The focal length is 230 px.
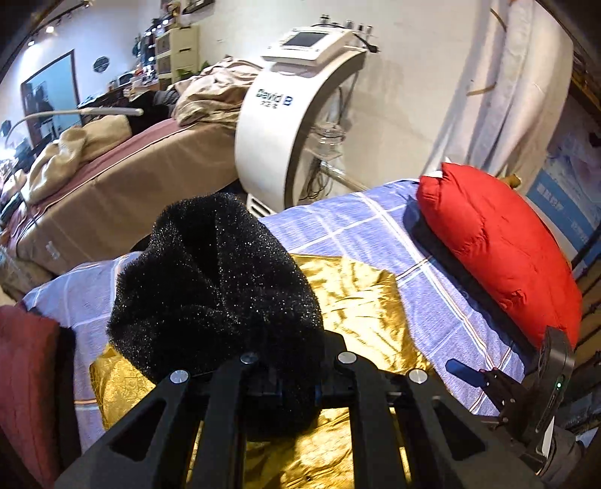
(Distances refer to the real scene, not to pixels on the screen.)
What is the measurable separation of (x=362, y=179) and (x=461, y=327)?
1.06m

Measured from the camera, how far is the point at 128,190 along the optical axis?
79.9 centimetres

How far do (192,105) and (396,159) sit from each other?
3.411 ft

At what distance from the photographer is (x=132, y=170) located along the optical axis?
30.12 inches

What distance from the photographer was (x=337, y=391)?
0.226ft

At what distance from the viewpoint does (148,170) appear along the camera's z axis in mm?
834

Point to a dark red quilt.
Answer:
(26, 384)

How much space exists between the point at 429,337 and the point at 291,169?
0.76 m

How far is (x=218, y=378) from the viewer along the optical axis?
67 mm

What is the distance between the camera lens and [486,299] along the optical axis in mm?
400

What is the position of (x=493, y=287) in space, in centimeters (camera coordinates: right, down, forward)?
(38.2, 6.8, 33.4)

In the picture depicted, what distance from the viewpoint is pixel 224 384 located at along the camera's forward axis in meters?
0.06

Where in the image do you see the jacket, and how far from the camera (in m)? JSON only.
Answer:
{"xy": [360, 301], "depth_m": 0.341}

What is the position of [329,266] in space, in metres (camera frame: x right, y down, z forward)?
(0.051, 0.024, 0.411)

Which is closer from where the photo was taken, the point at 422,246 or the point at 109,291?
the point at 109,291

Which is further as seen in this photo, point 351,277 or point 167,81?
point 167,81

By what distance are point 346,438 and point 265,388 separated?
277mm

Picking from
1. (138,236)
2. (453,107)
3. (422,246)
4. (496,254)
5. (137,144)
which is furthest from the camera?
(138,236)

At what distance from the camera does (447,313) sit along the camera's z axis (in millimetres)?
395
